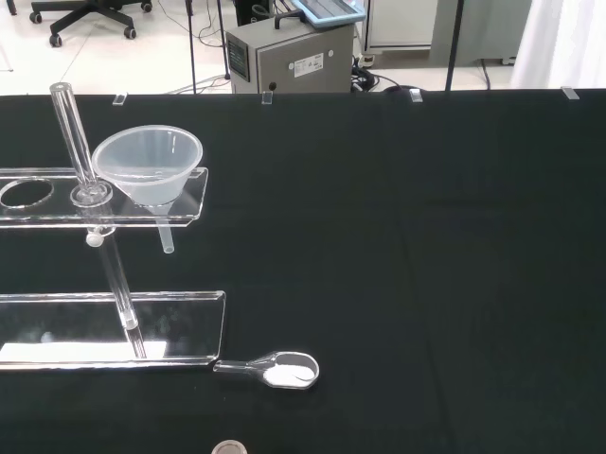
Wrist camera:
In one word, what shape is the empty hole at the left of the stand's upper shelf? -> Round
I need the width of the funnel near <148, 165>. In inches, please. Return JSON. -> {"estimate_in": 3.0}
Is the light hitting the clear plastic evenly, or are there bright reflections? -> There are bright white reflections on the clear plastic.
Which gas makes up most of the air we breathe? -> Nitrogen
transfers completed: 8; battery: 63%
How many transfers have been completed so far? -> 8 transfers
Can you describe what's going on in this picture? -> A clear plastic stand holding a translucent funnel sits on a black cloth, with a clear scoop or spoon-like piece lying beside it. Behind the cloth is a pale floor with a grey metal box, some cables and the wheeled base of a chair.
